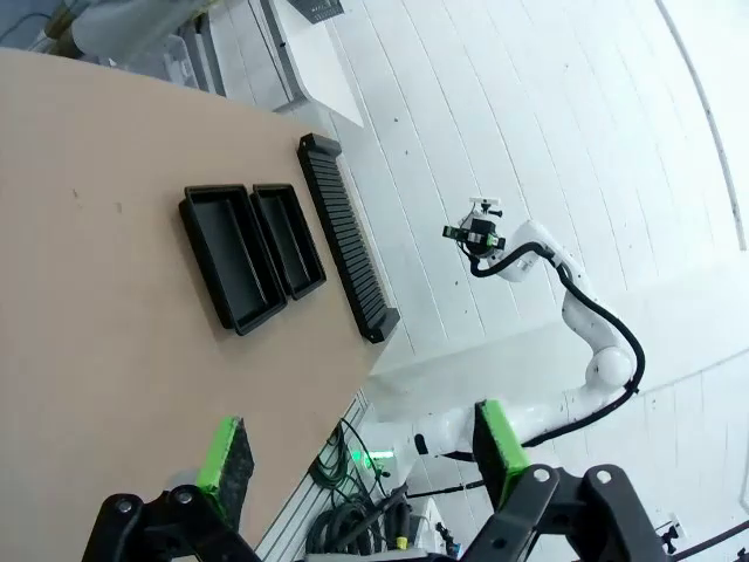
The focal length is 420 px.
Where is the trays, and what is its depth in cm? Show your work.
Pixel: (232, 258)
Edges: (207, 186), (259, 324)
Span in the image = √((259 − 207)² + (324 − 186)²) = 147 px
Actual span ≈ 18.8 cm
Distance from the camera = focal length × actual span ÷ span in the image = 420 × 18.8 ÷ 147 = 53.7 cm
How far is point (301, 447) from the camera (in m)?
0.570
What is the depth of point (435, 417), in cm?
102.1
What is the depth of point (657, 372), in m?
1.876
